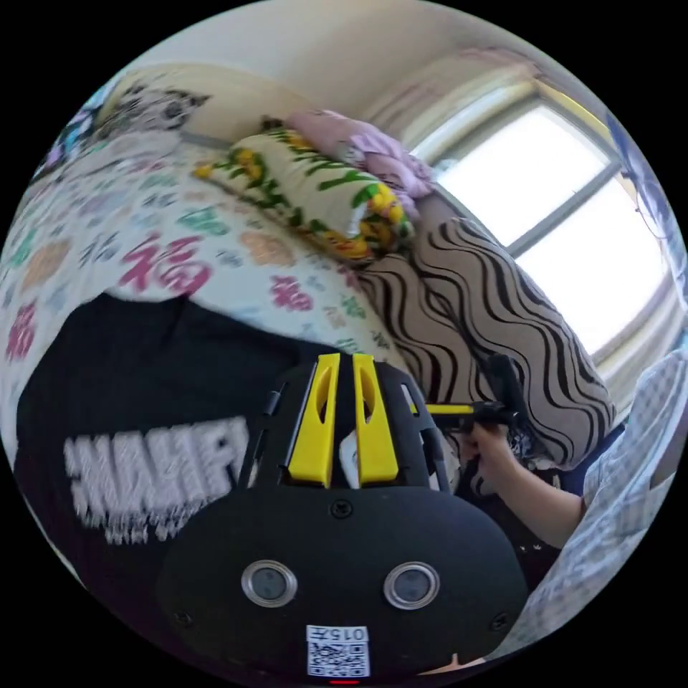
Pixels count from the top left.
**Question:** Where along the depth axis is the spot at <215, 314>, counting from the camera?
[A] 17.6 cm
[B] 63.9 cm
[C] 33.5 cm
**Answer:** C

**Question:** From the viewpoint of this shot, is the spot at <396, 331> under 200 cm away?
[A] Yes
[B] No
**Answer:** A

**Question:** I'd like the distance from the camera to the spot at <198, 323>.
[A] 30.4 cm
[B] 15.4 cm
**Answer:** A

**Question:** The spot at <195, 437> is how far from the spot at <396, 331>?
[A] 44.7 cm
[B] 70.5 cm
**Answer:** B

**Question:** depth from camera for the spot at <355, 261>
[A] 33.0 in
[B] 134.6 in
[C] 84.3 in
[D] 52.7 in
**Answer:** A

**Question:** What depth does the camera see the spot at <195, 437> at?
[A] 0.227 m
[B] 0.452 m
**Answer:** A

